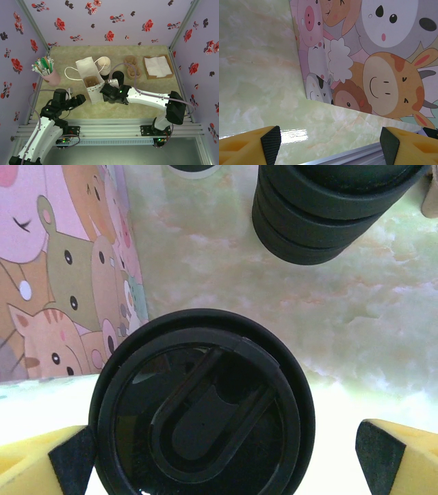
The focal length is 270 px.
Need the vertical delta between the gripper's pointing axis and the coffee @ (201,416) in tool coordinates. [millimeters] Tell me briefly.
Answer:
Jog 6 millimetres up.
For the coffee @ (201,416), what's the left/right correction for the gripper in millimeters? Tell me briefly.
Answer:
Roughly 9 millimetres left.
